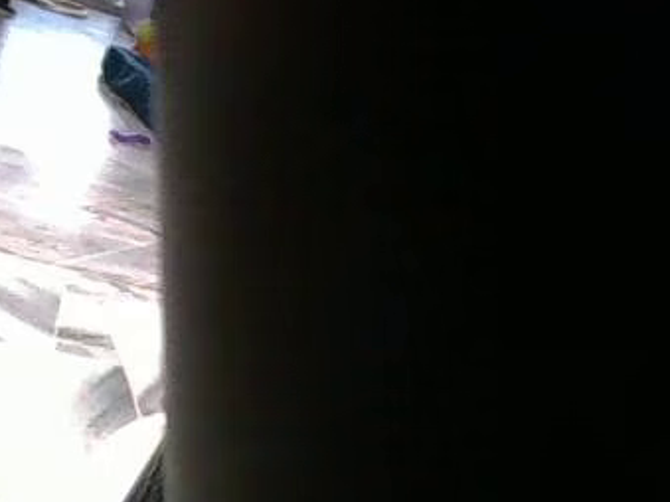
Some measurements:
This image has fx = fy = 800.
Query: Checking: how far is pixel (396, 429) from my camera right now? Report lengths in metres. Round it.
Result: It's about 0.06 m away.
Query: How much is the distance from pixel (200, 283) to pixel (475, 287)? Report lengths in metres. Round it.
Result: It's about 0.02 m.
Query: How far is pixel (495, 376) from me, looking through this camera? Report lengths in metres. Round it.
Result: The depth is 0.06 m.
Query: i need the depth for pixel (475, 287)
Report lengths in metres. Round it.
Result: It's 0.06 m away.
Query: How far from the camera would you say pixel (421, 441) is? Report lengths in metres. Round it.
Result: About 0.06 m from the camera.
